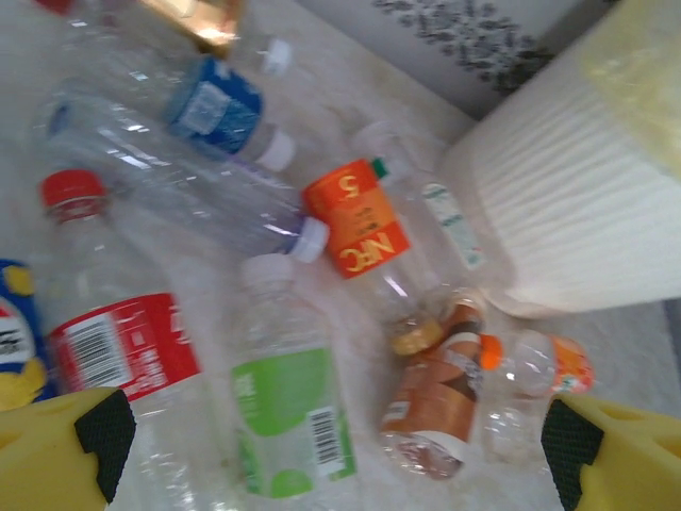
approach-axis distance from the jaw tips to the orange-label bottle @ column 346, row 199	0.218 m
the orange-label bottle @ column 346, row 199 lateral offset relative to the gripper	right 0.007 m
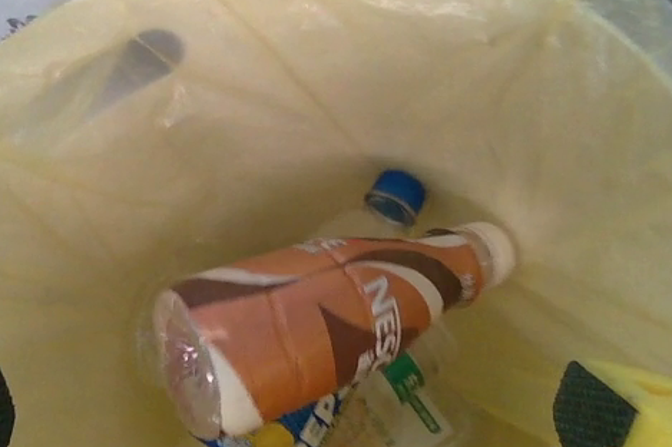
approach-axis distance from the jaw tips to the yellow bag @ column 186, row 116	0.203 m
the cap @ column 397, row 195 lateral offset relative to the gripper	right 0.063 m
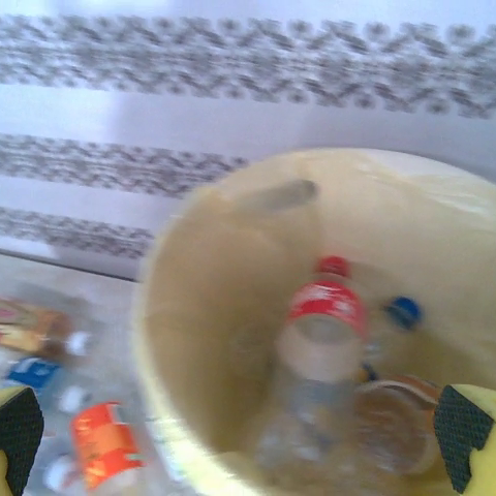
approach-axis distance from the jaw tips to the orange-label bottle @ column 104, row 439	0.220 m
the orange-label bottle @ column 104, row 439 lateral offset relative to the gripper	left 0.135 m
